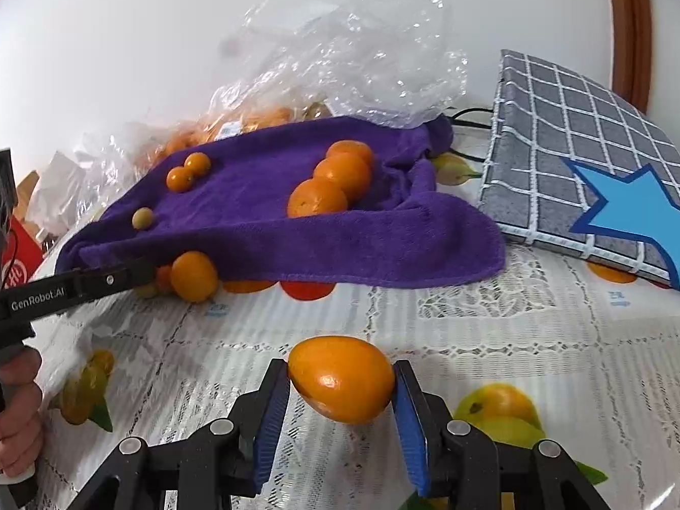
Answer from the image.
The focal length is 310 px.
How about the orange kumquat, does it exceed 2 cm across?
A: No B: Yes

B

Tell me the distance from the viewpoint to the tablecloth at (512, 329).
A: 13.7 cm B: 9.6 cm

A

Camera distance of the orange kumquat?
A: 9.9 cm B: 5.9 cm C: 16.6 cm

A

